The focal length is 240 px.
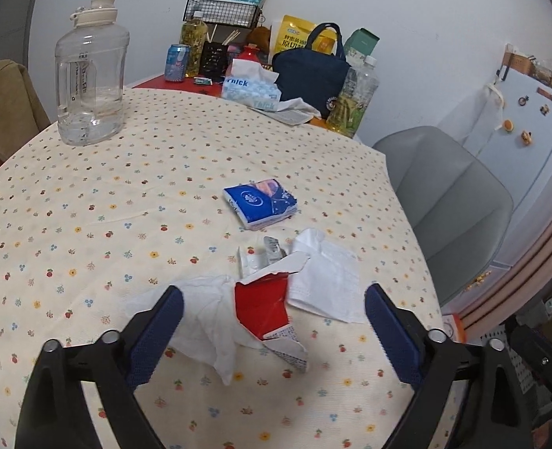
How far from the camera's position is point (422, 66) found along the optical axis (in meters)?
0.747

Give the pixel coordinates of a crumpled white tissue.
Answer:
(210, 323)

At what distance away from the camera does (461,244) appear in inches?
18.71

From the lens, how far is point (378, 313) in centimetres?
9.2

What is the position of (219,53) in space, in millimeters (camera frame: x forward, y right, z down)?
(653, -189, -579)

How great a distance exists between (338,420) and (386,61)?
3.693ft

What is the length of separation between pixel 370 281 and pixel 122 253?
0.257 meters

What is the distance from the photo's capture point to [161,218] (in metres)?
0.225

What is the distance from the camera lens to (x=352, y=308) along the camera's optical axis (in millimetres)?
220

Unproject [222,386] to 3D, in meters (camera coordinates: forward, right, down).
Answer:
(0.138, -0.037, 0.113)

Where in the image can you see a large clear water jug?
[90, 83]

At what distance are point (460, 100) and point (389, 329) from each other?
1.313 m

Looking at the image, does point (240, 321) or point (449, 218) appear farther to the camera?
point (449, 218)

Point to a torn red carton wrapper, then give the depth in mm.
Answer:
(261, 307), 169 mm

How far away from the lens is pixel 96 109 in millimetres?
249

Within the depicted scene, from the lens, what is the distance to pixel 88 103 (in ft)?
0.769

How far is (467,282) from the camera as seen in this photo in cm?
41.6

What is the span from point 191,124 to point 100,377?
1.367 feet

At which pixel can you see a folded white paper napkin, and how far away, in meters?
[323,279], 0.213 meters

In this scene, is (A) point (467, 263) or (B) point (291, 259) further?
(A) point (467, 263)

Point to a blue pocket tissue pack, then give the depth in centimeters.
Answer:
(258,203), 25.5 centimeters

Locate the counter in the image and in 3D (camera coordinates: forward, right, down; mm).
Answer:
(76, 213), at (188, -208, -10)

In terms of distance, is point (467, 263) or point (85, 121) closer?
point (85, 121)
